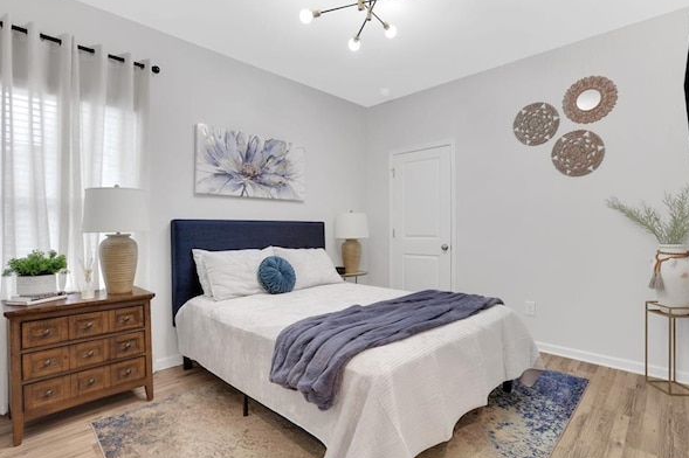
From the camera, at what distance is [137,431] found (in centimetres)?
207

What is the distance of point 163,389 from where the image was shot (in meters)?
2.61

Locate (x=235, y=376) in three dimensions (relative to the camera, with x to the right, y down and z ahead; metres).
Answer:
(-0.67, 0.91, 2.25)

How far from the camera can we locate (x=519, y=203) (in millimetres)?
3489

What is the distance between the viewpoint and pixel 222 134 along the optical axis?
332 cm

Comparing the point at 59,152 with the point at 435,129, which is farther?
the point at 435,129

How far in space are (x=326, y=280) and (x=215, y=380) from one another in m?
1.24

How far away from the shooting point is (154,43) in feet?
9.75

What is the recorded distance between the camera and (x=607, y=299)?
3.01 metres

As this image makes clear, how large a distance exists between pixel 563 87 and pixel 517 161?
714 mm

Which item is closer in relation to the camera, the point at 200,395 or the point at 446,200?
the point at 200,395

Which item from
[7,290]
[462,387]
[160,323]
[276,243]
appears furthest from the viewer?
[276,243]

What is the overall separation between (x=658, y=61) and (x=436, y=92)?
189 cm

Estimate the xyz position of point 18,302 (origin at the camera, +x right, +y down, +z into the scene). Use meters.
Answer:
(-1.81, 0.41, 2.05)

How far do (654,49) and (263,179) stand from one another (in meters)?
3.37

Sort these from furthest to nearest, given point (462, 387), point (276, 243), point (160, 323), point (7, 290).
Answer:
point (276, 243) → point (160, 323) → point (7, 290) → point (462, 387)

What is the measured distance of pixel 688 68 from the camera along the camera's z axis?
1547mm

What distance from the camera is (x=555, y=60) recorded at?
3.26 m

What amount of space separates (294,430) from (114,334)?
1.27 meters

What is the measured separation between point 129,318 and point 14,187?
1.05 meters

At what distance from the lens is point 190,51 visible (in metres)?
3.18

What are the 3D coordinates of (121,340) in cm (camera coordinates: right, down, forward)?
(-141, 71, 233)

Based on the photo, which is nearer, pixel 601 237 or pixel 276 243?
pixel 601 237
